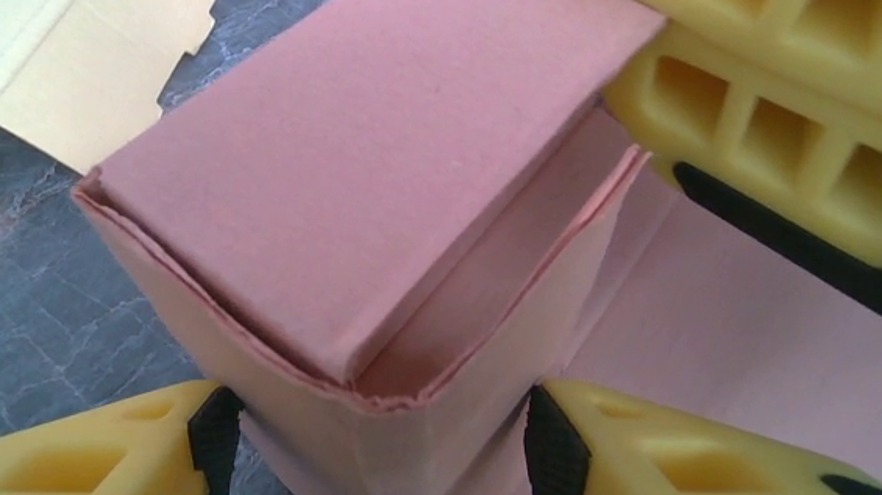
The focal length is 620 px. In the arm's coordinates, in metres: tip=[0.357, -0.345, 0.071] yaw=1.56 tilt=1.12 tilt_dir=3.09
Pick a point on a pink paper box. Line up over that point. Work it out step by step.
Pink paper box: at (398, 117)
Spot straight below the gripper: (382, 408)
Error right in the picture ≈ 0.000 m
Error up in the picture ≈ 0.015 m
Picture right, in the arm's axes = (cos(yaw), sin(yaw)) = (cos(1.56), sin(1.56)) = (0.011, 1.000)
Picture up, in the arm's axes = (-sin(yaw), cos(yaw)) = (-1.000, 0.011)
Move = error right × picture right + error up × picture up = 0.000 × (0.011, 1.000) + 0.015 × (-1.000, 0.011) = (-0.015, 0.000) m
Goal = tip + move = (0.357, -0.345) + (-0.015, 0.000) = (0.342, -0.345) m
Distance to move = √((-0.015)² + 0.000²) = 0.015 m
Lined up before the move (within 0.02 m)? 0.015 < 0.02, so yes
